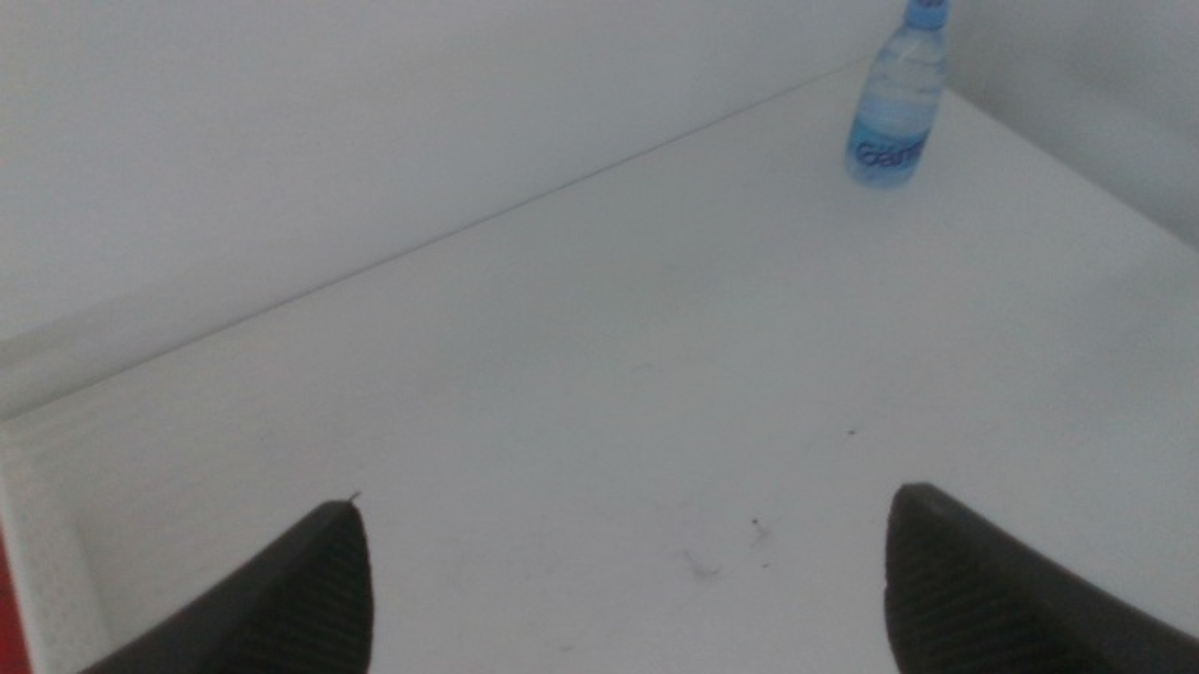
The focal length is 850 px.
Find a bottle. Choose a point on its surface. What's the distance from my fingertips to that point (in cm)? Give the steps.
Where the fingertips would meet: at (635, 545), depth ≈ 11.9 cm
Bottle: at (905, 81), depth ≈ 67.5 cm
Ahead = object depth − fingertip depth = 67.5 − 11.9 = 55.6 cm
Right of the fingertips ≈ 23.2 cm
Down from the fingertips ≈ -23.5 cm
Distance = √(ahead² + right² + down²) = √(55.6² + 23.2² + (-23.5)²) = 64.7 cm
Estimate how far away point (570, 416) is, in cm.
60.2
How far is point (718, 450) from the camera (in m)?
0.58
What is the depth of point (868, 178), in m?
0.74
